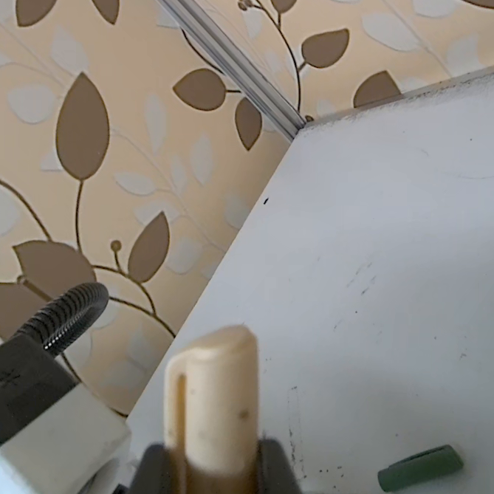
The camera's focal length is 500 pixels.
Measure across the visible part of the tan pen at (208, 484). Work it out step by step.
True size ≈ 1.4 cm
Edge pixels: (174, 484), (255, 484)
Size in the image = 255 - 174 = 81 px
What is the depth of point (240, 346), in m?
0.079
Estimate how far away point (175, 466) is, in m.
0.084
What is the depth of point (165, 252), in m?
0.810
